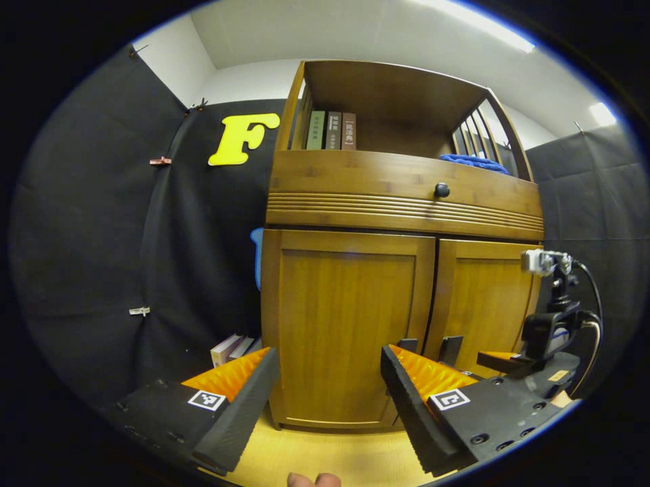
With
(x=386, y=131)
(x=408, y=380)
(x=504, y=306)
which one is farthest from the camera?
(x=386, y=131)

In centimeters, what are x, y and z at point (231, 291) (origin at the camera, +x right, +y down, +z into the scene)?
(-38.1, 22.2, 80.7)

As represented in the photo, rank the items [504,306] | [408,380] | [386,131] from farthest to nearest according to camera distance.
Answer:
[386,131] → [504,306] → [408,380]

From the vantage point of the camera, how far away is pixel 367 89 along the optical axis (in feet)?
1.76

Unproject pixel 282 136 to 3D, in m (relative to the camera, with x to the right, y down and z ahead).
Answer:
(-0.086, -0.245, 0.382)

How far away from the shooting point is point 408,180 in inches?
13.18

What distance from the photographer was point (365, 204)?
1.108 feet

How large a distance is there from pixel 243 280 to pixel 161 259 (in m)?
0.41

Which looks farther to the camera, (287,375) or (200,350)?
(200,350)

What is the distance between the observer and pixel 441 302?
323 mm

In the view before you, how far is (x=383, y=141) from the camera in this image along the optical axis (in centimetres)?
75.3

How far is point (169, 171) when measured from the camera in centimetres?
77.7

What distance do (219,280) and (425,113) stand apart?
1.11 metres

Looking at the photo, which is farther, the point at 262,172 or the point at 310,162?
the point at 262,172

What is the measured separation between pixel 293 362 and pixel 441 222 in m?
0.38

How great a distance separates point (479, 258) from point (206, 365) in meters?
1.16

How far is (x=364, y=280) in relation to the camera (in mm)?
336

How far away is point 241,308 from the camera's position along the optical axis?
2.650 ft

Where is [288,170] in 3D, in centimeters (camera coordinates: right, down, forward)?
(-6.3, -14.5, 35.4)

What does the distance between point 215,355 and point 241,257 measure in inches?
17.74

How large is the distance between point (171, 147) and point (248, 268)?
81.7 cm

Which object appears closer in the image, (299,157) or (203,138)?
(299,157)

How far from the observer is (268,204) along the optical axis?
349mm
